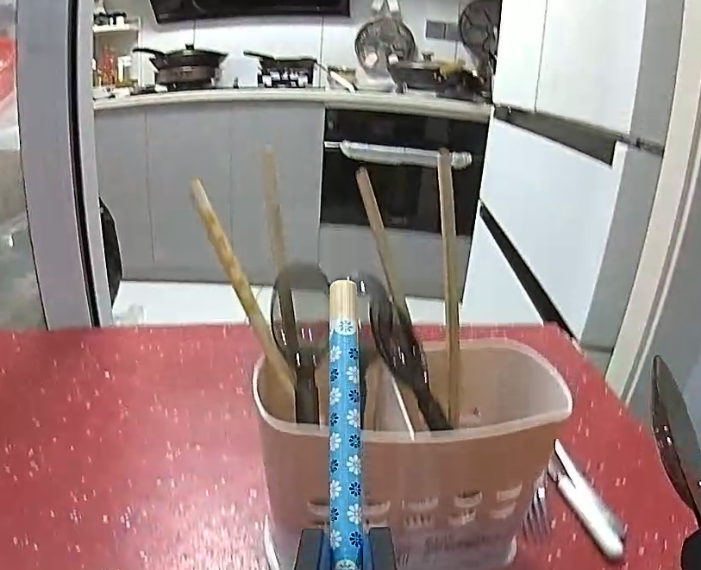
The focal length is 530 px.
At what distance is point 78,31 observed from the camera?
49.1 centimetres

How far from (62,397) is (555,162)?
79.1 cm

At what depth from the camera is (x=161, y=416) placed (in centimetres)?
43.2

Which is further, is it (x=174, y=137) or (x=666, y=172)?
(x=174, y=137)

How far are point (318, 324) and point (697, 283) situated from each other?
412 mm

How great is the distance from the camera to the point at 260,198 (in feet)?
6.611

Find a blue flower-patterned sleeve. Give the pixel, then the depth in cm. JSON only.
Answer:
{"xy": [344, 422], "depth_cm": 13.1}

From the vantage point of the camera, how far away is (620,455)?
1.353 feet

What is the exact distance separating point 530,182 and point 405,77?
3.861 feet

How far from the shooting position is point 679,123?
1.461ft

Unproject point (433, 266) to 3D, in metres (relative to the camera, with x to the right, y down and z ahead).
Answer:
(0.322, -0.076, 2.078)

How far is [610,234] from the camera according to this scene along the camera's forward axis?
24.00 inches

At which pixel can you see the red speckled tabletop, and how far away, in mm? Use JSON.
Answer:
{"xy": [40, 491], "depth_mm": 333}

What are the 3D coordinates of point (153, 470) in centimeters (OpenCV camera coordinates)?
(-15.1, 13.5, 36.7)

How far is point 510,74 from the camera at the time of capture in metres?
1.178

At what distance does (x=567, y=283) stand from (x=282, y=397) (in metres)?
0.597

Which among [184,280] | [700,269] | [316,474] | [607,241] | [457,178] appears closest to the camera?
[316,474]

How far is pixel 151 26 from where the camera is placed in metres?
2.212

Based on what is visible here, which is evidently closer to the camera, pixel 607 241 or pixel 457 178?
pixel 607 241
